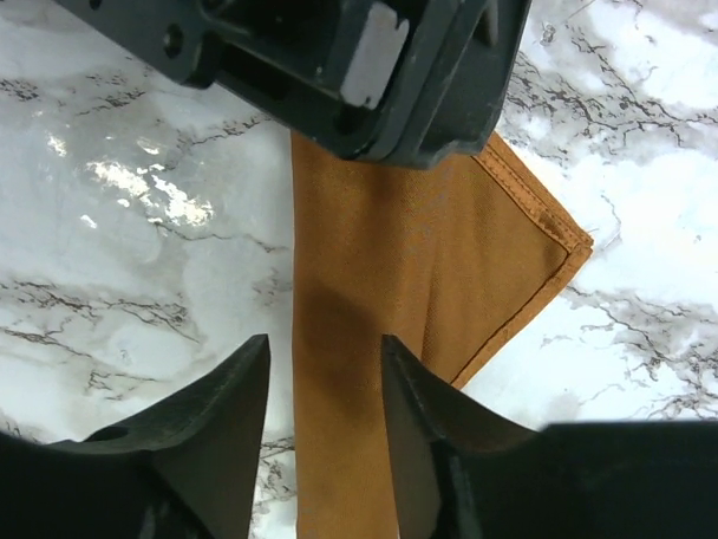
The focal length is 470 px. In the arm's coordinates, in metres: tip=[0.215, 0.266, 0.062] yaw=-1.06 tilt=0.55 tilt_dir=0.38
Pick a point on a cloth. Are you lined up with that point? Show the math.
Cloth: at (443, 259)
Going straight down, the gripper lands at: (321, 316)
Gap right in the image ≈ 0.050 m
Gap up in the image ≈ 0.016 m
Image right, in the arm's axes = (cos(yaw), sin(yaw)) = (cos(-1.06), sin(-1.06)) = (0.489, -0.872)
Image up, in the arm's axes = (-sin(yaw), cos(yaw)) = (0.872, 0.489)
Move = gap right * image right + gap up * image up = 0.050 * (0.489, -0.872) + 0.016 * (0.872, 0.489) = (0.038, -0.036) m
Goal = tip + move = (0.215, 0.266) + (0.038, -0.036) = (0.253, 0.230) m
Distance to move = sqrt(0.038^2 + (-0.036)^2) = 0.052 m
Lined up (within 0.02 m)? 0.052 >= 0.02, so no
